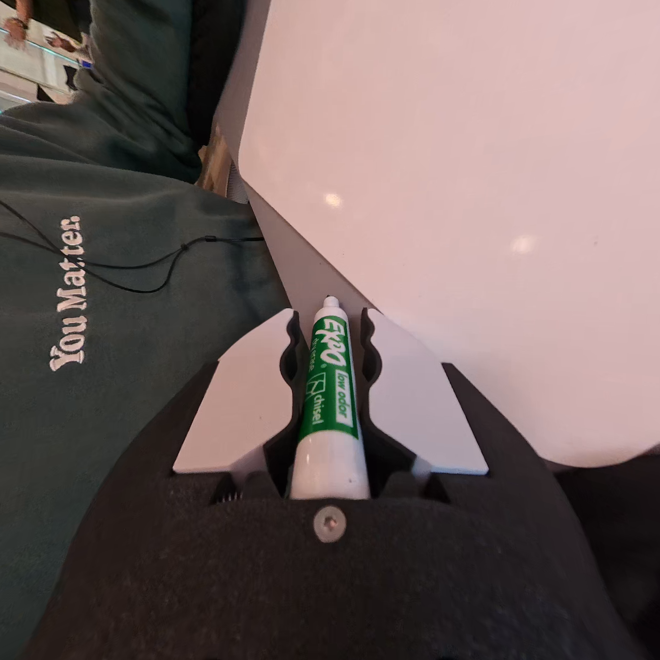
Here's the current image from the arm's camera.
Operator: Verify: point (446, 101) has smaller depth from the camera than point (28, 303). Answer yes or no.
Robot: Yes.
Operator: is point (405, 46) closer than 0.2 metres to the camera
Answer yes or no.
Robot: Yes.
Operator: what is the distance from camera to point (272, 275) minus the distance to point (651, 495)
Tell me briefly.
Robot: 0.169 metres.
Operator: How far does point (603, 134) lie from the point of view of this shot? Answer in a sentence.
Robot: It's 0.078 metres away.
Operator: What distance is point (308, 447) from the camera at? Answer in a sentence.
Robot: Its depth is about 0.066 metres.
